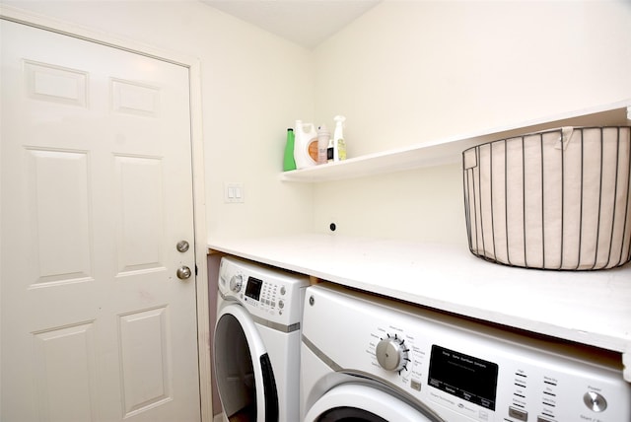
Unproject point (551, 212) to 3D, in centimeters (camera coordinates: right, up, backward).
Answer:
(61, 0, -72)

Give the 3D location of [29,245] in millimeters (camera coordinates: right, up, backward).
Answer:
(-1239, -147, -1188)

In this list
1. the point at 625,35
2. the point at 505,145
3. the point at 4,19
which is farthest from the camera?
the point at 4,19

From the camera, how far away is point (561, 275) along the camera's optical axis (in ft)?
2.35

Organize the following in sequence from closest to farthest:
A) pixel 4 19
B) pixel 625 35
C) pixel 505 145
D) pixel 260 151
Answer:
pixel 505 145 < pixel 625 35 < pixel 4 19 < pixel 260 151

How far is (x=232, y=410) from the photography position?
1.39m

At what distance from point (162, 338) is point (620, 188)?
1949mm

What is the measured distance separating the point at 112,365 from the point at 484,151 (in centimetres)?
187

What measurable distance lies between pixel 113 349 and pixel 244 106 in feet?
5.07

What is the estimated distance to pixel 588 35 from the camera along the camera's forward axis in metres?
0.99

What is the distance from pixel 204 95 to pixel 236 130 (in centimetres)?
27

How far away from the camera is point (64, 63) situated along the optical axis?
1.26 m

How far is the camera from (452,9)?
1355mm

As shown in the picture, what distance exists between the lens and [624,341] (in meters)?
0.39

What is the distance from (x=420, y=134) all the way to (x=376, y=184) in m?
0.39

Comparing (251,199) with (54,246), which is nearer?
(54,246)

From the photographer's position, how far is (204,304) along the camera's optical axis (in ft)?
5.34

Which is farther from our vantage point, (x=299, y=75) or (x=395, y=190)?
(x=299, y=75)

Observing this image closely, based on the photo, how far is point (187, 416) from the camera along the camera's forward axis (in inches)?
61.6

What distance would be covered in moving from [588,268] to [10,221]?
205 cm

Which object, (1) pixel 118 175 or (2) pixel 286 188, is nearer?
(1) pixel 118 175

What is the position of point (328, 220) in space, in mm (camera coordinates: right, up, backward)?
(99, -70, -2051)

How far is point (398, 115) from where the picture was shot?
1.61 meters
